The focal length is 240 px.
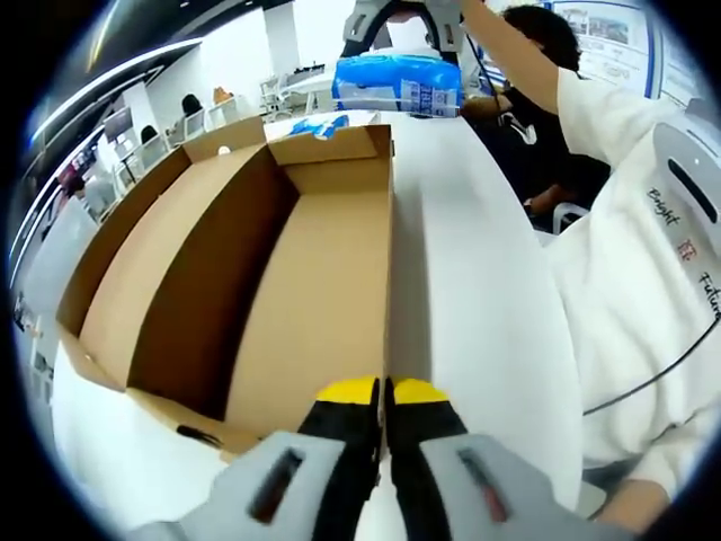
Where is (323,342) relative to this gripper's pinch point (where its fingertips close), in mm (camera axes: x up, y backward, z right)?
(-4, -57, -41)

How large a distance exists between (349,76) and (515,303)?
0.238 m

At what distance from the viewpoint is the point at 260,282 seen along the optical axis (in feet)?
0.717

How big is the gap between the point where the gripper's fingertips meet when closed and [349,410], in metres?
0.051

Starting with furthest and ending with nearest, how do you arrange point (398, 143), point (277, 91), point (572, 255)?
point (277, 91) → point (398, 143) → point (572, 255)

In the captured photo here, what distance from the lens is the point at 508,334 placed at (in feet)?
0.581

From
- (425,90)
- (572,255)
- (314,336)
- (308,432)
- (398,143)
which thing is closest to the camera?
(308,432)

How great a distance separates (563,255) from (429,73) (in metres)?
0.247

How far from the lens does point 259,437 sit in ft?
0.409

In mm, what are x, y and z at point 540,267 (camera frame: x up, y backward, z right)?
(7, -216, 177)

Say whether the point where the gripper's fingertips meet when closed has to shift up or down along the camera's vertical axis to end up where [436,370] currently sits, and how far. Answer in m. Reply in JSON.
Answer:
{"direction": "down", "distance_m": 0.022}

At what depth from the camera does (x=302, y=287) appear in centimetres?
21.3

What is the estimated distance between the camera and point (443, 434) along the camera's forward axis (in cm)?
6.0

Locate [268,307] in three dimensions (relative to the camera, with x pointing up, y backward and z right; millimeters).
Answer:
(-30, -201, -101)

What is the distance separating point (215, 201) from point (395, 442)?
0.215 meters

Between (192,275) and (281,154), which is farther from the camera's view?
(281,154)

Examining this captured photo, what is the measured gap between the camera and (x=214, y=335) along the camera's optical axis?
0.162m

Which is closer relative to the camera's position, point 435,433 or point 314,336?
point 435,433

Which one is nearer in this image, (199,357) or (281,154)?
(199,357)

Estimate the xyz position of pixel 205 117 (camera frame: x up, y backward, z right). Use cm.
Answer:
(239.9, -229.9, -264.6)

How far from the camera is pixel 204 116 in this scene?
224.5 cm

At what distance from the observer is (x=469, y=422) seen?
0.139m

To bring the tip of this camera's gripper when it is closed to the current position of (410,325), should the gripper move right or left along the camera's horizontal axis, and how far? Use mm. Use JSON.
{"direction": "right", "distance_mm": 29}

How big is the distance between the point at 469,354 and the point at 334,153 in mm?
250

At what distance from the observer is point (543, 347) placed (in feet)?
0.541

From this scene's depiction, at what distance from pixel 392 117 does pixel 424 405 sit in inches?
25.13

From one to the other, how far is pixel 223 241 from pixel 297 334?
107mm
